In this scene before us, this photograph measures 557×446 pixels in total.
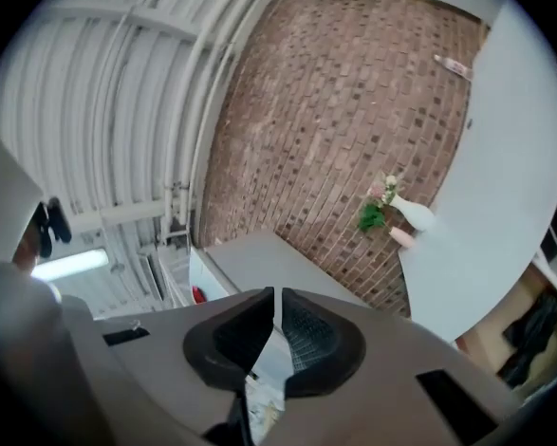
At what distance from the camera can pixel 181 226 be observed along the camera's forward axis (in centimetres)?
166.9

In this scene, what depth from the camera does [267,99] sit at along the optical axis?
2.758ft

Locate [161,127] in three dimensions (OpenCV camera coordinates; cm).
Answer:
(-119.6, -96.9, 104.6)

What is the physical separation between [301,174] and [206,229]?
1394 mm

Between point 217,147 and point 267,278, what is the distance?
1.30 meters

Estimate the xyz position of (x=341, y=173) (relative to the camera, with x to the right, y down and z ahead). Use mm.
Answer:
(342, -271, 717)

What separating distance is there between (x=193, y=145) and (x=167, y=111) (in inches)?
20.83

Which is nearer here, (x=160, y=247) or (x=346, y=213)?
(x=346, y=213)

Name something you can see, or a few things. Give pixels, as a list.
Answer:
- umbrella (533, 327)

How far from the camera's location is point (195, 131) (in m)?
1.05

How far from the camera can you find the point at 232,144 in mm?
1117

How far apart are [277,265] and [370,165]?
0.71 metres

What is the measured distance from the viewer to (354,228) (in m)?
0.74

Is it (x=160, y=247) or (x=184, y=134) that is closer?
(x=184, y=134)

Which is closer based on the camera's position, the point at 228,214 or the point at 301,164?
the point at 301,164

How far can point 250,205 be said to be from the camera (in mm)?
1151

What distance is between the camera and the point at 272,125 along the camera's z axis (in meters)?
0.87

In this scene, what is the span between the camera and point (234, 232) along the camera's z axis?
1.34 metres
